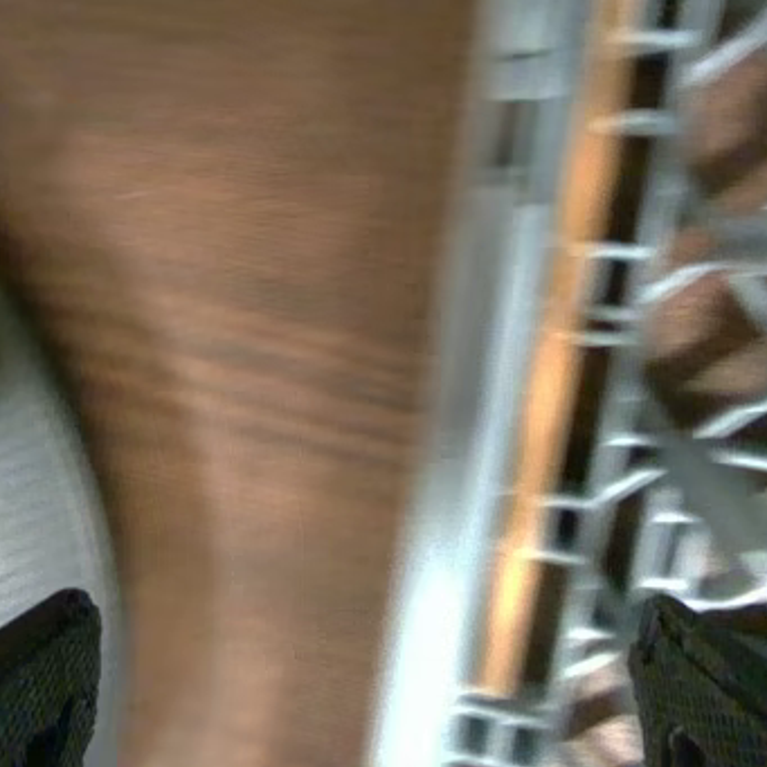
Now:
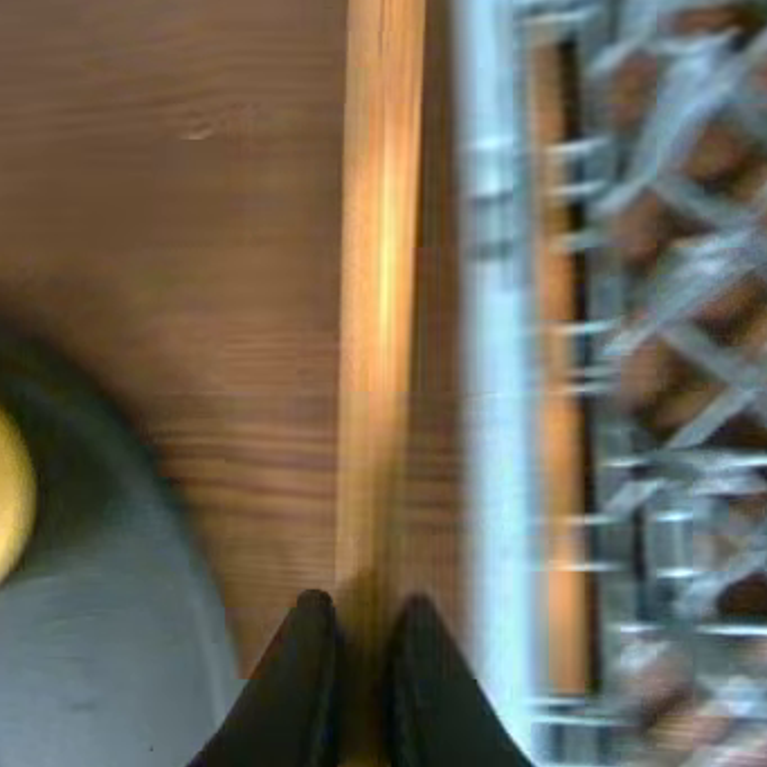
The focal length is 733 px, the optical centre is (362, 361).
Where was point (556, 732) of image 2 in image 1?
[473, 725]
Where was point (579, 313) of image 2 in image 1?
[618, 233]
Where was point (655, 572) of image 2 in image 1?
[638, 579]
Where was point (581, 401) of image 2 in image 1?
[594, 353]
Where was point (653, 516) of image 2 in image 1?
[651, 516]
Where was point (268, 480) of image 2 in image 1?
[183, 370]
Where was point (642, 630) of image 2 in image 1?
[600, 637]
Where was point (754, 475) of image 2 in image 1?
out of view
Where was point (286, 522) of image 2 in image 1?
[199, 425]
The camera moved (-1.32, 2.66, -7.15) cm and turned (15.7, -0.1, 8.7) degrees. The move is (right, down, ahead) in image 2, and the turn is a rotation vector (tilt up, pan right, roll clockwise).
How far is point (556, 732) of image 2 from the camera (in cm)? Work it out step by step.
Match in image 1: (473, 725)
Lens distortion: small
With the camera's turn undone = (473, 725) rotated by (-15.7, 0.1, -8.7) degrees = (579, 995)
Shift in y = 995 - 732 = 263 px
Pixels from centre = 995 - 361 = 634 px
Depth = (focal length * move down - pixels from centre * move ahead) / shift = (733 * 2.66 - 634 * (-7.15)) / 263 = (1949.78 - (-4533.1)) / 263 = 6482.88 / 263 = 24.6 cm
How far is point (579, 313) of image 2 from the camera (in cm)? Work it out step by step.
Match in image 1: (618, 233)
Lens distortion: small
With the camera's turn undone = (618, 233) rotated by (-15.7, 0.1, -8.7) degrees = (608, 398)
Shift in y = 398 - 313 = 85 px
Pixels from centre = 398 - 361 = 37 px
Depth = (focal length * move down - pixels from centre * move ahead) / shift = (733 * 2.66 - 37 * (-7.15)) / 85 = (1949.78 - (-264.55)) / 85 = 2214.33 / 85 = 26.1 cm
